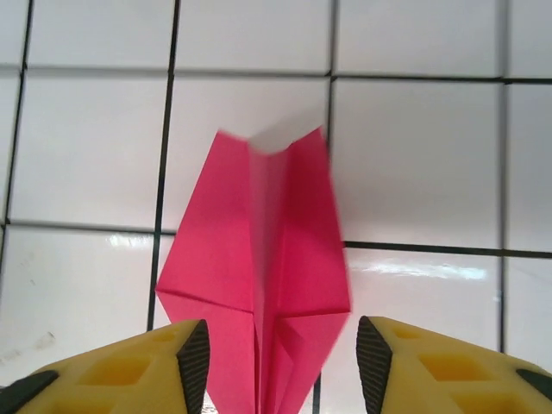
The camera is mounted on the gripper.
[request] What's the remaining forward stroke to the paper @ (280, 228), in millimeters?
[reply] 100 millimeters in the pointing direction.
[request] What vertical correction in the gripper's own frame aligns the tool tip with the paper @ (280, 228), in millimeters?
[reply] The gripper should go 23 millimeters down.
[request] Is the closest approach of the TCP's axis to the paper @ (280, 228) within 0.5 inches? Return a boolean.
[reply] False
